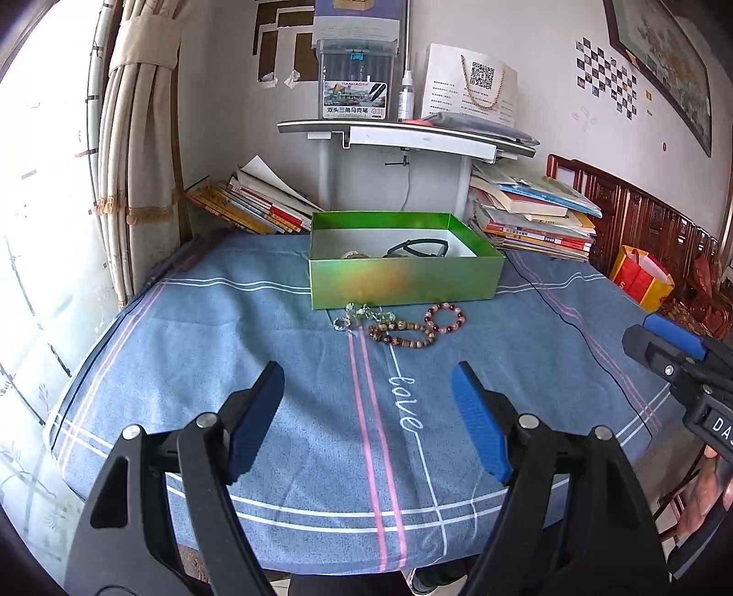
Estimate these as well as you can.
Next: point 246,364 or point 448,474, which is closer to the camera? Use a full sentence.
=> Of point 246,364 and point 448,474, the shallower in depth is point 448,474.
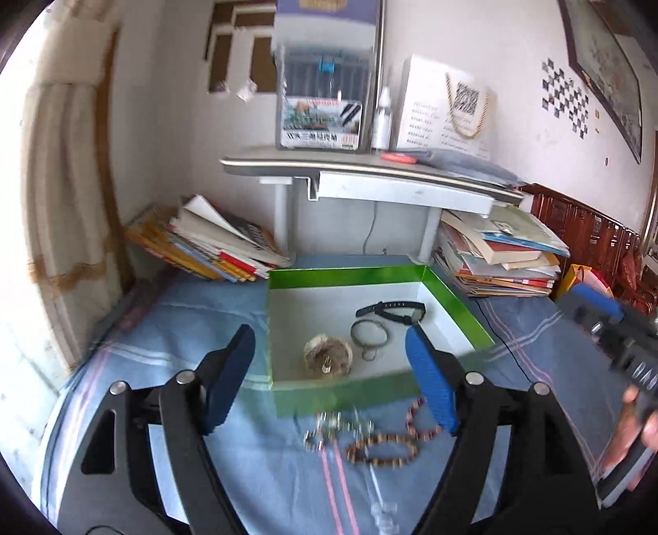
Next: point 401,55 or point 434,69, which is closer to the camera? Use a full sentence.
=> Of point 401,55 and point 434,69, the shallower in depth is point 434,69.
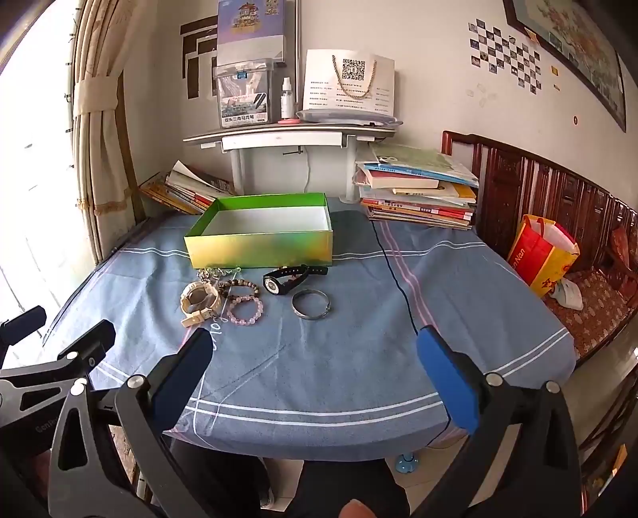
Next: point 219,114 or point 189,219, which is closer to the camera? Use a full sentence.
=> Of point 219,114 and point 189,219, the shallower in depth is point 219,114.
